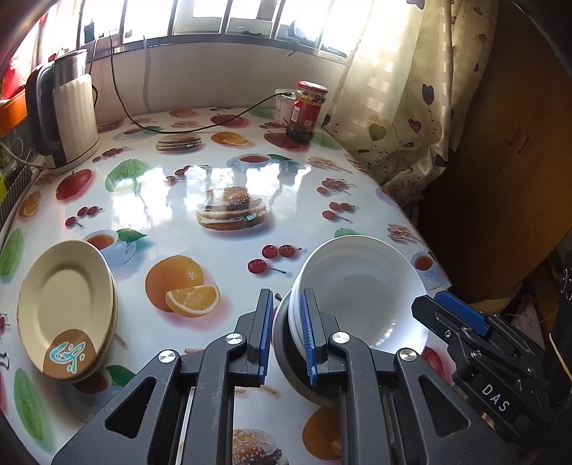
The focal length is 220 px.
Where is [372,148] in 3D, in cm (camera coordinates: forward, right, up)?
(55.4, 25.1, 26.2)

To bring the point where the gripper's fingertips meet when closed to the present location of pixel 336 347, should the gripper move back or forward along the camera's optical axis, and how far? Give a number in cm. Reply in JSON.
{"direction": "back", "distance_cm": 5.8}

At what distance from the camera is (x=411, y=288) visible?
14.6cm

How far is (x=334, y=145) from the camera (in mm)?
488

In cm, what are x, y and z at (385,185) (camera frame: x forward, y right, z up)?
(58.4, 29.5, 16.0)

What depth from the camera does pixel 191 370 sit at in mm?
63

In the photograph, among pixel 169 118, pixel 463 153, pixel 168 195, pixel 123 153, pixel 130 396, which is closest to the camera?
pixel 130 396

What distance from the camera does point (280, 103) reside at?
0.456m

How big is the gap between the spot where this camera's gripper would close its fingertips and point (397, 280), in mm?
90

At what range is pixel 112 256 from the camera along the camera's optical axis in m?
0.196

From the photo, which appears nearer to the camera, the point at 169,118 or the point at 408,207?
the point at 169,118

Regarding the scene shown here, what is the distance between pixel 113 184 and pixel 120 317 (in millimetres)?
220

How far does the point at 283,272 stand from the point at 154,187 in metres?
0.225

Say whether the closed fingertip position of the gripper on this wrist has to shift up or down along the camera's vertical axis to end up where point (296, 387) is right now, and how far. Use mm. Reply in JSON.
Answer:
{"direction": "down", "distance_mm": 73}

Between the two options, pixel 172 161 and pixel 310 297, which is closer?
pixel 310 297

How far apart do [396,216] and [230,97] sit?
1.738ft

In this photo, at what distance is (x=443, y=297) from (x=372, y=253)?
3.03 inches

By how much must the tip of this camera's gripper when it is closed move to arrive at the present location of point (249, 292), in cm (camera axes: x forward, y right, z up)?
(8.6, -3.5, -1.8)

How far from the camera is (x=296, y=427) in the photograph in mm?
140

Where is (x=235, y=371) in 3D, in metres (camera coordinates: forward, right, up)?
(0.065, -0.017, -0.045)

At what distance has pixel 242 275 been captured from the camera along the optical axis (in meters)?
0.227

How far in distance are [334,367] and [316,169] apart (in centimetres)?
37.8

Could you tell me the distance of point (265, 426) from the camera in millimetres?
137

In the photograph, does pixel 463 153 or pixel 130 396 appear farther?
pixel 463 153

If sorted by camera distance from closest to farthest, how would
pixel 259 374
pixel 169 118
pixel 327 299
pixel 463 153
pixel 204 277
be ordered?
pixel 259 374, pixel 327 299, pixel 204 277, pixel 169 118, pixel 463 153

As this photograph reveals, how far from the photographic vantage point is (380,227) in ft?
1.078

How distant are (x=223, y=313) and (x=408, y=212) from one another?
752mm
